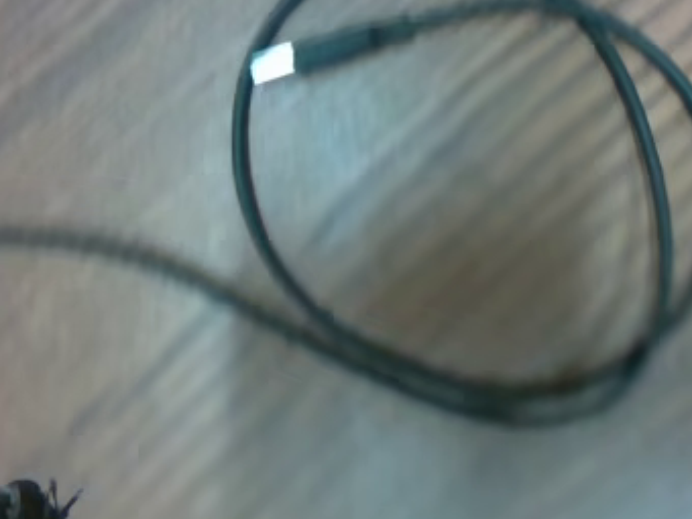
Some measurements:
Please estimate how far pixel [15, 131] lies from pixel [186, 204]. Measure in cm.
6.0
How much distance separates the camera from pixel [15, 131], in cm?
21.9
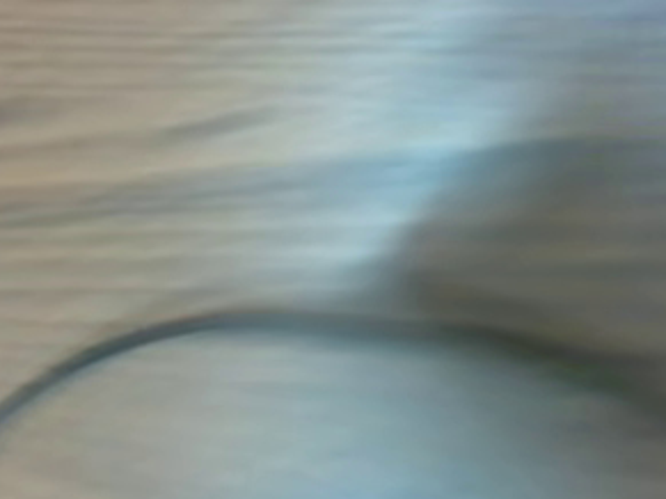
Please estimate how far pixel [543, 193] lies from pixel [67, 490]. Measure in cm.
15.7
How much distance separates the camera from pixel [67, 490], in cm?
21.2
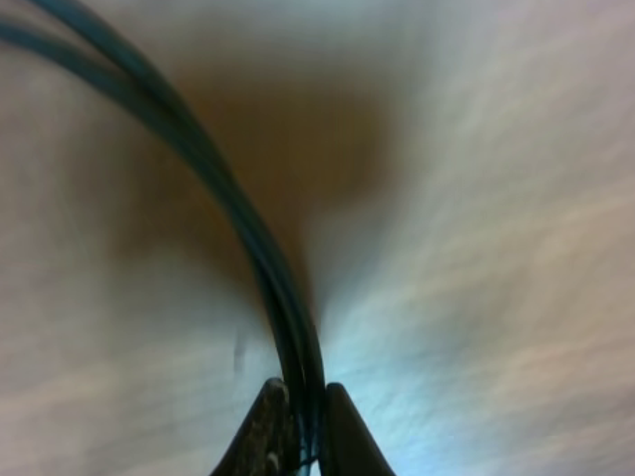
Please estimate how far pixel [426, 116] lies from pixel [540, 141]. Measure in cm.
2.7
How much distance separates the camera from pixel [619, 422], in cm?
12.9
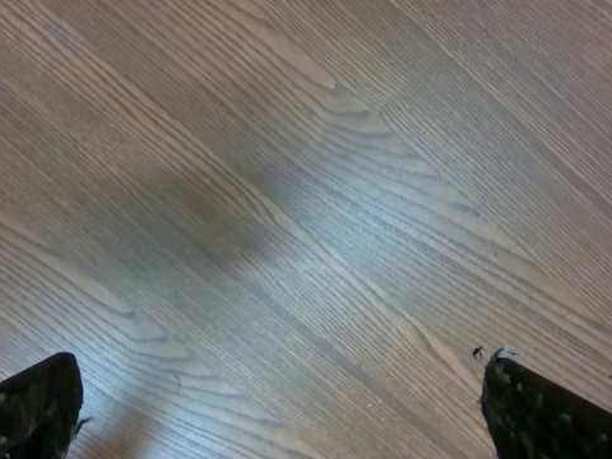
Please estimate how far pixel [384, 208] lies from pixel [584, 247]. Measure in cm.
21.1
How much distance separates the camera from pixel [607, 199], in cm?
42.4
